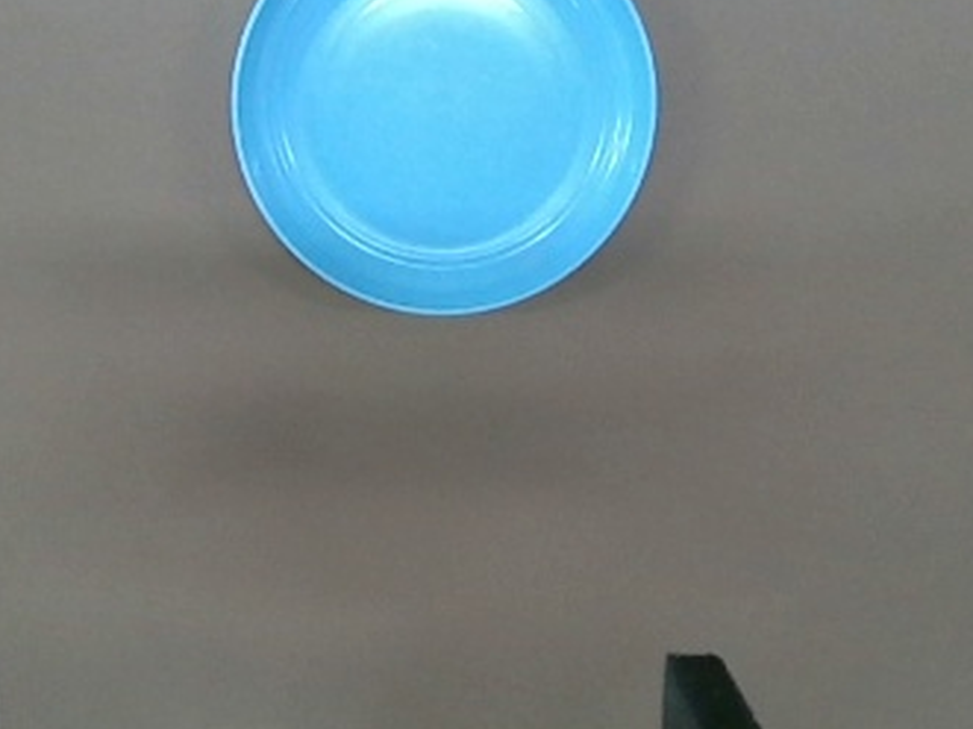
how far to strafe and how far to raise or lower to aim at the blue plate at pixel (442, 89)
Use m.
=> 0.028 m right and 0.104 m up
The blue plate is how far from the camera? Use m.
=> 0.543 m
